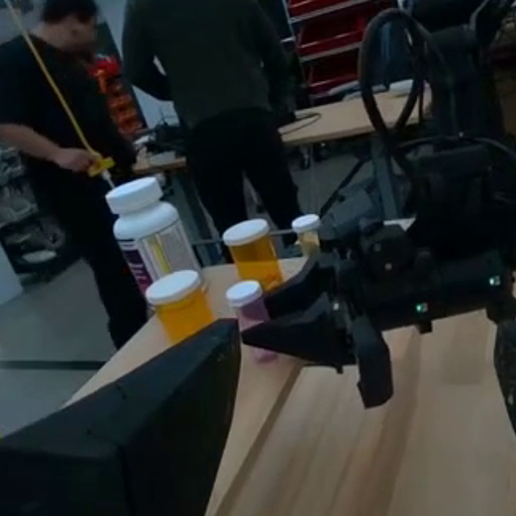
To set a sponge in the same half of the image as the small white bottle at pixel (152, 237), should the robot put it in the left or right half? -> left
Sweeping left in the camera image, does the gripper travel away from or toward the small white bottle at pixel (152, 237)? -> toward
